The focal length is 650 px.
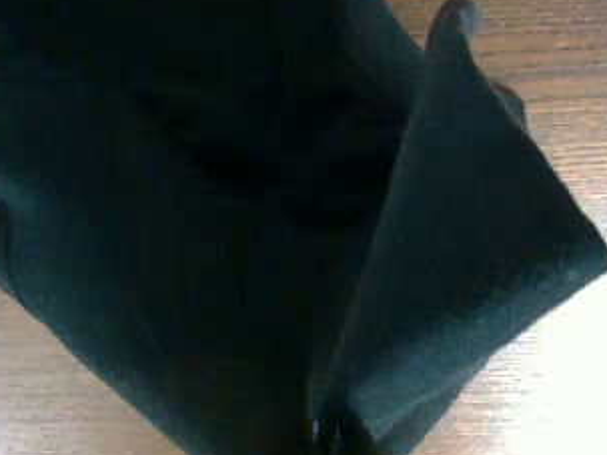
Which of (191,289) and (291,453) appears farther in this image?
(191,289)

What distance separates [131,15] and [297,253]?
11.9 cm

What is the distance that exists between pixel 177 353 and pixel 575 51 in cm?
20.2

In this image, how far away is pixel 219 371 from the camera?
0.273 metres

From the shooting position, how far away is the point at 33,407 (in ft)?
1.047

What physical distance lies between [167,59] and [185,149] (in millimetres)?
38

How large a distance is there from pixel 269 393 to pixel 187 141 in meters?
0.111

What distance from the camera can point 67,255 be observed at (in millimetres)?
279

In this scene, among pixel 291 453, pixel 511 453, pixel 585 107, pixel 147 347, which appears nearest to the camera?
pixel 291 453

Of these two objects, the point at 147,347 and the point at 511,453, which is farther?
the point at 511,453

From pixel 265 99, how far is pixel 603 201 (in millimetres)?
146

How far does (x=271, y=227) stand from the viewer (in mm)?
274

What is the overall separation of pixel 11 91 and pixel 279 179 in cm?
11.8

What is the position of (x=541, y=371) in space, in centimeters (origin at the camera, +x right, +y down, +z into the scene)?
(10.7, 6.5, 28.8)

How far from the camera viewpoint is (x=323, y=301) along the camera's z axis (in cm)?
27.1

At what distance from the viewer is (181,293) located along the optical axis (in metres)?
0.274

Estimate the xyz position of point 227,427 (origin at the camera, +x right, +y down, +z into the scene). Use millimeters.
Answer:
(-31, 83, 273)

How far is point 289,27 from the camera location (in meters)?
0.258

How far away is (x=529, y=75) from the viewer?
0.254 metres

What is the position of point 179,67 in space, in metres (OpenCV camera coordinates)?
(-0.051, -0.066, 0.268)

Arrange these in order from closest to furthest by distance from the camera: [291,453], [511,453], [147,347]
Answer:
[291,453] → [147,347] → [511,453]

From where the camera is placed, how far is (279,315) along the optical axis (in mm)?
272

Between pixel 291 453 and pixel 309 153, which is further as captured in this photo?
pixel 309 153
